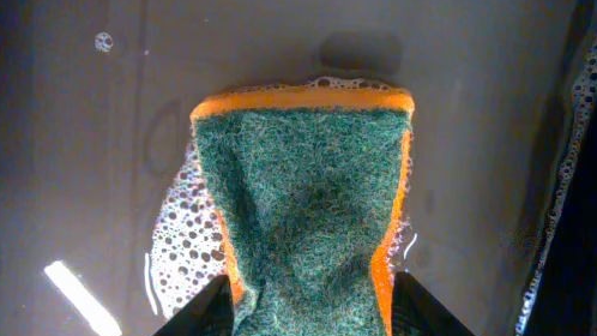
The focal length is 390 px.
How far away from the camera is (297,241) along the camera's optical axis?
98 millimetres

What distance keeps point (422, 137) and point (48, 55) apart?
0.376 ft

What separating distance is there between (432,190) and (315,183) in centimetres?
4.2

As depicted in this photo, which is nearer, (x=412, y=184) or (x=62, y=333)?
(x=412, y=184)

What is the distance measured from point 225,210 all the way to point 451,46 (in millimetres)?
75

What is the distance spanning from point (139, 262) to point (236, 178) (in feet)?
0.196

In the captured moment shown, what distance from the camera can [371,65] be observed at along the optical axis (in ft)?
0.356

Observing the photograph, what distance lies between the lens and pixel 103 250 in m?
0.133

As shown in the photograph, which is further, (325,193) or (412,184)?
(412,184)

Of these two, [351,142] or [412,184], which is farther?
[412,184]

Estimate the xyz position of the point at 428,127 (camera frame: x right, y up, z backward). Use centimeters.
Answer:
(3.8, 1.2, -11.1)

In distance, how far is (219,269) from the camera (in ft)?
0.405

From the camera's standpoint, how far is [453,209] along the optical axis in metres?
0.116

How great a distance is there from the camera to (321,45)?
0.357ft

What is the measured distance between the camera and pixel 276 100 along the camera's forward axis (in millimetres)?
92

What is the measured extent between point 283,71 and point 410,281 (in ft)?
0.215

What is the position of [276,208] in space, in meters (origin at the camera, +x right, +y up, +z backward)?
(-0.005, -0.010, -0.097)

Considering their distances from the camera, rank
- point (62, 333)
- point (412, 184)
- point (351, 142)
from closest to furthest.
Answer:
point (351, 142)
point (412, 184)
point (62, 333)

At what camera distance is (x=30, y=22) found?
0.117 m

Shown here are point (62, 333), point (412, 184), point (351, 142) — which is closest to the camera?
point (351, 142)

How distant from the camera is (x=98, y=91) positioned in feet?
0.394

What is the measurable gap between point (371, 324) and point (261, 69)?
0.076 metres

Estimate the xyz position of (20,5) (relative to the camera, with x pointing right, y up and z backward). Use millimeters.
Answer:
(-82, 48, -117)
